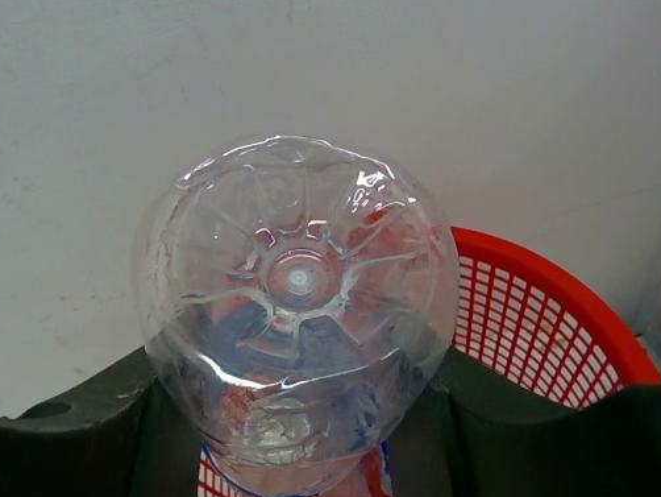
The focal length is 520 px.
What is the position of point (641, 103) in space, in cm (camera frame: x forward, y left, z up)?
(33.8, -19.9, 9.3)

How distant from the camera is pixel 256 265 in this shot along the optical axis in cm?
10.7

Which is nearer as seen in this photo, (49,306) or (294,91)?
(294,91)

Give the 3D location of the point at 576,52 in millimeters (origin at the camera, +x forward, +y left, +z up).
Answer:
(298, -140, 112)

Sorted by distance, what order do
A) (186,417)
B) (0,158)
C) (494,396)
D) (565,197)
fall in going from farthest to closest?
(565,197) > (0,158) > (186,417) > (494,396)

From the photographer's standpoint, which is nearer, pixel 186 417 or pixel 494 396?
pixel 494 396

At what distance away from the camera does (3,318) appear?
0.347m

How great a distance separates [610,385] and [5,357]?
15.78 inches

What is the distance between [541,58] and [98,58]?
0.786 ft

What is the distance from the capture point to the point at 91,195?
0.292 meters

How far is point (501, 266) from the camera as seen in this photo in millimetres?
314

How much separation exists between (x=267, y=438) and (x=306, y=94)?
0.218 meters

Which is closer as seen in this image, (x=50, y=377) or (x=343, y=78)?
(x=343, y=78)

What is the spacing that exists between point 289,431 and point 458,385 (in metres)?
0.032

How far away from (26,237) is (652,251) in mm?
483

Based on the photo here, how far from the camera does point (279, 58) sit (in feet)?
0.853

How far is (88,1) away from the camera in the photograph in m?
0.220

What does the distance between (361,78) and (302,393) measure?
0.725 ft

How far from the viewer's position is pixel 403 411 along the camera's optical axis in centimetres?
10.6

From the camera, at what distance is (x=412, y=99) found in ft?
0.970

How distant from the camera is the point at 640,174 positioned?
1.261ft

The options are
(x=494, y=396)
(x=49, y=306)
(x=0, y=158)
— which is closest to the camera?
(x=494, y=396)

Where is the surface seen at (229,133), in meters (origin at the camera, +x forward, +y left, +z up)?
(0.284, 0.056, 0.064)
